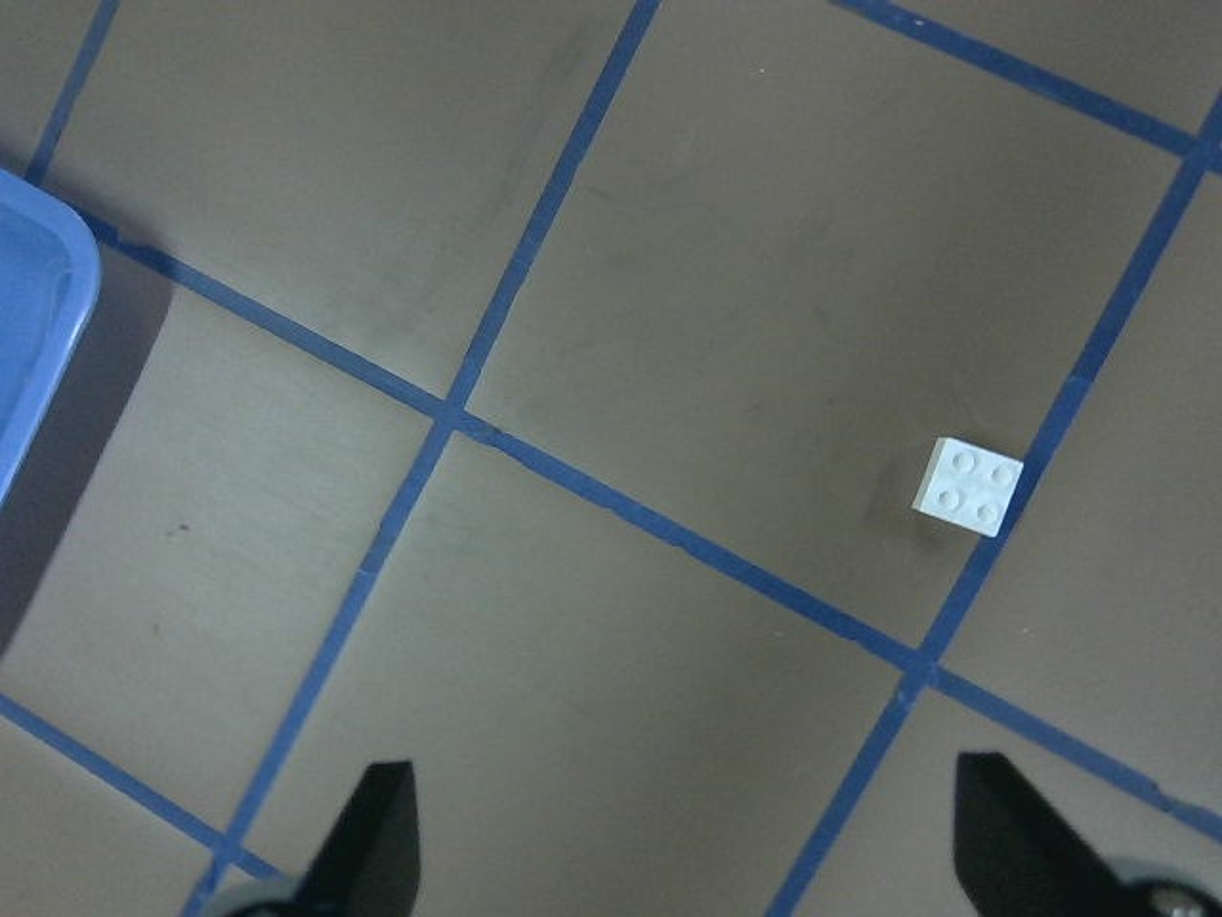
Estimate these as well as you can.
Prompt: In a horizontally flipped print of this photo, which half, left or right, should you tell a friend to check for the part of the blue tray at <48, 249>?
Response: right

Prompt: A person stands in front of the camera, facing it. Which of their hands, right or left, is farther from the blue tray at <48, 249>?
Response: left

